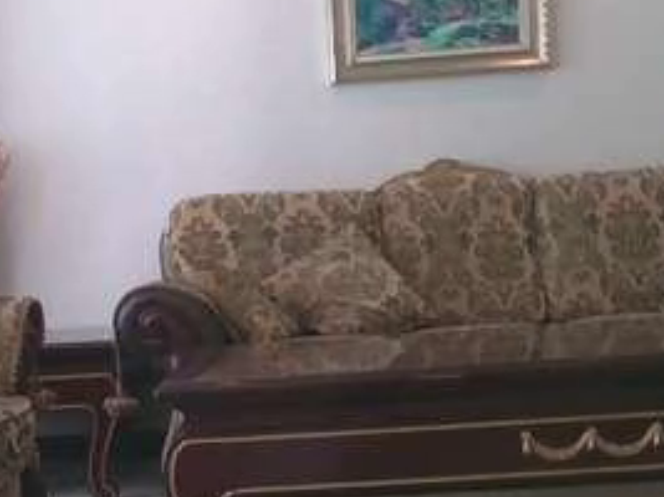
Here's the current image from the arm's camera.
Ranking the spot at (38, 495) and the spot at (160, 43) by depth, the farther comes out as the spot at (160, 43).
The spot at (150, 190) has a depth from the camera of 372 centimeters.
The range from the camera to the spot at (170, 100) is 374 centimeters.
In the real scene, the spot at (150, 190) and the spot at (160, 43) are separated by 55 centimeters, point to point.
From where the picture was taken, the spot at (242, 190) is about 375 centimeters away.
The estimated depth of the spot at (588, 401) from the camera is 171 centimeters.
The distance of the spot at (38, 495) from the spot at (170, 100) is about 187 centimeters.
The spot at (272, 50) lies at roughly 378 centimeters from the camera.
